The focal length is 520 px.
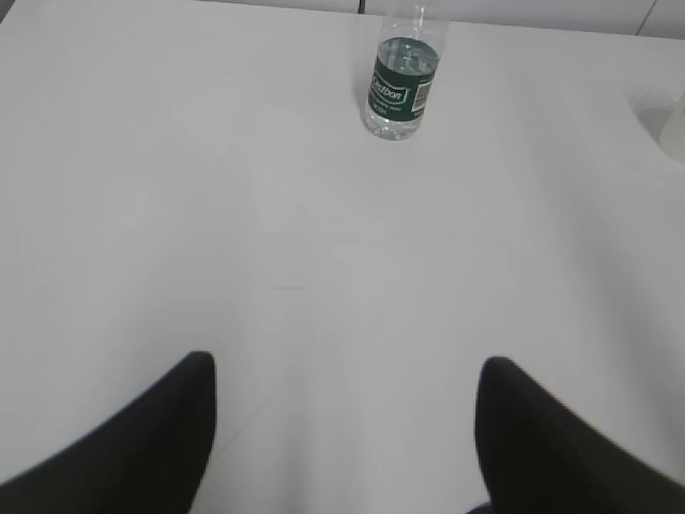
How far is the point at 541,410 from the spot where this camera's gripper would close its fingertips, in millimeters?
43

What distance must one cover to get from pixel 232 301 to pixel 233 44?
345mm

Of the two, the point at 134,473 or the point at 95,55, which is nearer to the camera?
the point at 134,473

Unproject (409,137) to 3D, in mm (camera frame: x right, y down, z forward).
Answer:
(68, -103, 534)

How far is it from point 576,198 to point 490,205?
88mm

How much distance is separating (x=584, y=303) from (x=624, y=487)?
1.269 feet

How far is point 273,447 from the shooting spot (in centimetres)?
32.8

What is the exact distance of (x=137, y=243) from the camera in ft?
1.354

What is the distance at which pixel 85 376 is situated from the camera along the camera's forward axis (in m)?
0.342

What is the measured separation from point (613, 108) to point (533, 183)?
185 millimetres

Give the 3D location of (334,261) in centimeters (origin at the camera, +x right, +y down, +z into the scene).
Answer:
(-0.7, 1.8, 42.4)

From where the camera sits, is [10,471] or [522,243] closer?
[10,471]

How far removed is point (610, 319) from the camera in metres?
0.418

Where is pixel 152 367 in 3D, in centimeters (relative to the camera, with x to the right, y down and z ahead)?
(-12.6, 8.5, 35.1)

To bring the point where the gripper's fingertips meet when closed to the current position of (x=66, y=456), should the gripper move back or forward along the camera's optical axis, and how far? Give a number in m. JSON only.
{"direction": "back", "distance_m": 0.044}

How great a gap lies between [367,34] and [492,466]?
61.7 centimetres

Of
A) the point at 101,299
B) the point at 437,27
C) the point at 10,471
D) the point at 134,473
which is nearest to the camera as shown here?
the point at 134,473

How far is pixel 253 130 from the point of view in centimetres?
51.4

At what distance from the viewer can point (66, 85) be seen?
52.3cm

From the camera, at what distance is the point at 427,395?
0.361 meters

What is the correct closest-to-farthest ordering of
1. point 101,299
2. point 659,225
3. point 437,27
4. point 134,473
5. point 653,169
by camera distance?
point 134,473
point 101,299
point 437,27
point 659,225
point 653,169

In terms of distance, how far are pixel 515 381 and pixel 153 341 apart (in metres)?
0.310

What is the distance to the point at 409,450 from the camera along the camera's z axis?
336 mm

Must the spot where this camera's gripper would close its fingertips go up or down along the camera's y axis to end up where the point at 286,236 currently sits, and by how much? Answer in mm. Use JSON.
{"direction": "up", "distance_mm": 34}

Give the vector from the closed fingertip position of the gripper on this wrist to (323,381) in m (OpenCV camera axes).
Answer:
(-0.015, 0.065, 0.238)

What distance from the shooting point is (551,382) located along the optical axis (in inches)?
14.86
